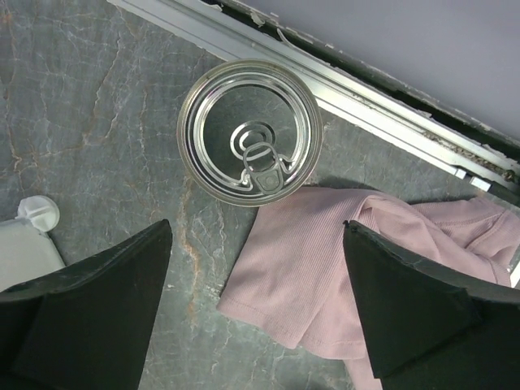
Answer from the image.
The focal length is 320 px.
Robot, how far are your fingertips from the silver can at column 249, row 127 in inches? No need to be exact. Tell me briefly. Roughly 3 in.
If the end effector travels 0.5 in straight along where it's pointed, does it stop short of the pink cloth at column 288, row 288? yes
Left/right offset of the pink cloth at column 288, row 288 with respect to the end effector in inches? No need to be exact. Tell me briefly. Close to 1 in right.
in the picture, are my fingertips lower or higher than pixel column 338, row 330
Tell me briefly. In the picture, the fingertips appear higher than pixel column 338, row 330.
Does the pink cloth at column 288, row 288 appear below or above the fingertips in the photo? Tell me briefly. In the photo, the pink cloth at column 288, row 288 is below the fingertips.
